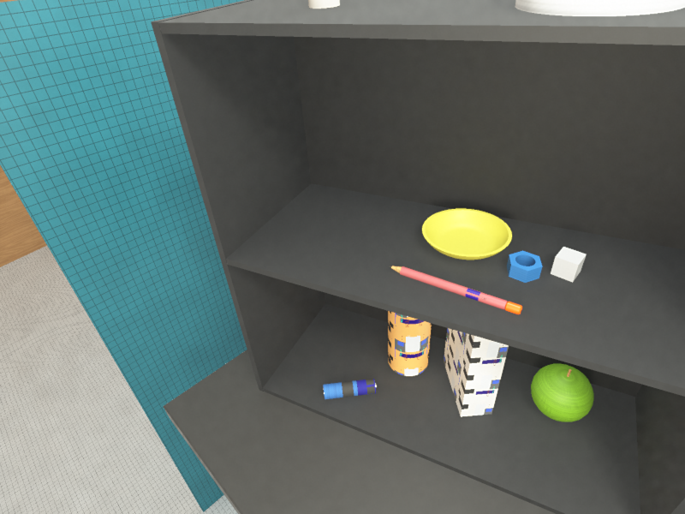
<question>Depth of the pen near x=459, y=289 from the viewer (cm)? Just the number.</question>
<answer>36.3</answer>
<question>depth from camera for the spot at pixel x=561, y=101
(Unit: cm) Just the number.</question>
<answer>37.4</answer>
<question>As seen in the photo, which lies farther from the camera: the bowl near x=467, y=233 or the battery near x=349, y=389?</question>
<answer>battery</answer>
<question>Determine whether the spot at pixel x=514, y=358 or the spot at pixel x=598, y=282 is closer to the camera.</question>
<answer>spot at pixel x=598, y=282</answer>
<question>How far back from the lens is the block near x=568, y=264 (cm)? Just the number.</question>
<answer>36.6</answer>
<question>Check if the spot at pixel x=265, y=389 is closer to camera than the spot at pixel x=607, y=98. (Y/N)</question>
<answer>N</answer>
